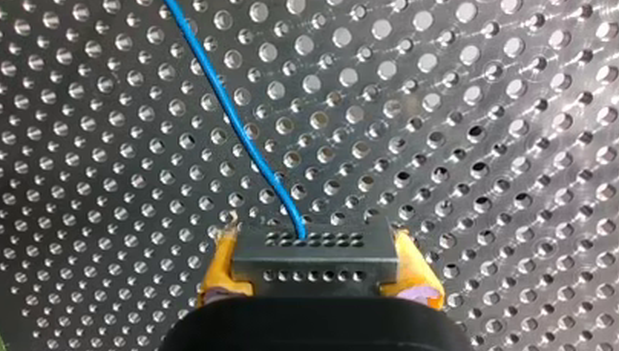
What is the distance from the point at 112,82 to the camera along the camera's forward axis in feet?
0.878

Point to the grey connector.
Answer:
(314,253)

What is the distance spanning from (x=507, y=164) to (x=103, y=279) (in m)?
0.271

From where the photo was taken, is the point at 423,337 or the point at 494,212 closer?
the point at 423,337

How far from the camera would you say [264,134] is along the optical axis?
0.262 m

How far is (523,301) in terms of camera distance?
0.881 ft

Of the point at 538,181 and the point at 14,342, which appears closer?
the point at 538,181

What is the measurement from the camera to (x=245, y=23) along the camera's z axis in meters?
0.243

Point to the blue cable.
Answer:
(233, 120)

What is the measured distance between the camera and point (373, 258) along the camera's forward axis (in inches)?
4.72

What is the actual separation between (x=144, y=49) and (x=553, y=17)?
208 millimetres

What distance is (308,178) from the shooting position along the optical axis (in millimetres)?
266

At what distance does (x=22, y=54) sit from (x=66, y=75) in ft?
0.097

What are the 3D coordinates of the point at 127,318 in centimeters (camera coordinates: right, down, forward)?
(-13.0, 10.2, 32.9)

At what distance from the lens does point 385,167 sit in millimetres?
257

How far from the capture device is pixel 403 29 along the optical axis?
0.754 feet

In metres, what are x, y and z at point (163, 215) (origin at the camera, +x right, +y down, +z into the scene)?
(-0.093, 0.025, 0.293)

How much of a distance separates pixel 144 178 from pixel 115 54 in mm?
75
